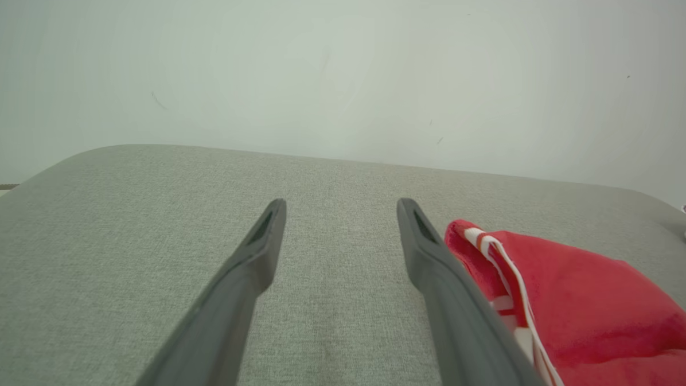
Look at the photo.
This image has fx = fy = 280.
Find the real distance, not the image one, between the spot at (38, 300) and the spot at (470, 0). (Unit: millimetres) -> Estimated: 625 mm.
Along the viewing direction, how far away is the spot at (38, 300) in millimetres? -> 169 mm or so.
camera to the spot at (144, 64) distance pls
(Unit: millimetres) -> About 442 mm.
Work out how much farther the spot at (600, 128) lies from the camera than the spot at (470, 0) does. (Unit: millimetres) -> Roughly 139 mm farther from the camera.
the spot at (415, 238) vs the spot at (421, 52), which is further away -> That's the spot at (421, 52).
